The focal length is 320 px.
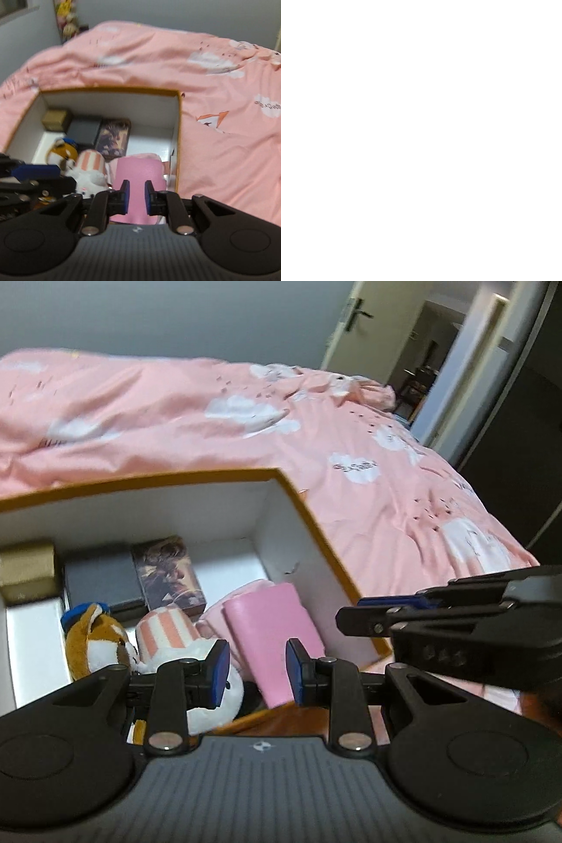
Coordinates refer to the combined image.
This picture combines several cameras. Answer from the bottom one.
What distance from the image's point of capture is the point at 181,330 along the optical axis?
1.430 m

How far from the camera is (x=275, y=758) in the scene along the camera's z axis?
2.15 inches

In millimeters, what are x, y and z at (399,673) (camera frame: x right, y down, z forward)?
(37, 34, 90)

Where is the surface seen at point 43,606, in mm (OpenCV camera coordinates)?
(-213, 39, 232)

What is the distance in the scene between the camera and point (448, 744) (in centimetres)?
5.3

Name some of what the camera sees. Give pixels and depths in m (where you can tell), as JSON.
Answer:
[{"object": "gold box", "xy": [28, 571], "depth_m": 0.217}, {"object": "pink wallet", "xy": [271, 631], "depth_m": 0.269}, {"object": "grey box", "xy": [103, 579], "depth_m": 0.268}, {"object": "striped white plush", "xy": [167, 635], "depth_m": 0.232}, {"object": "picture box", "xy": [169, 573], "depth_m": 0.308}, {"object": "dark wardrobe", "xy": [541, 424]}]

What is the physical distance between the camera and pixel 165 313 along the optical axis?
1.311 metres

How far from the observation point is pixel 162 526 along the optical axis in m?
0.316

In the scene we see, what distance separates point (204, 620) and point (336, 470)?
0.471 m

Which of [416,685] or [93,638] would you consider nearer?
[416,685]

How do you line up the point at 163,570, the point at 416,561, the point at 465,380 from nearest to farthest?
the point at 163,570 → the point at 416,561 → the point at 465,380

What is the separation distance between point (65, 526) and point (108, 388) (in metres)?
0.358

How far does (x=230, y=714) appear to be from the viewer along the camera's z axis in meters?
0.212

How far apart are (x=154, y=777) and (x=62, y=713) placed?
30 millimetres

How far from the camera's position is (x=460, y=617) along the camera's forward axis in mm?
123

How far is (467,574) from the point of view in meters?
0.401

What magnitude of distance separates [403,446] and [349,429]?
188 millimetres

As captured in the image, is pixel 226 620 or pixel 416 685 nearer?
pixel 416 685
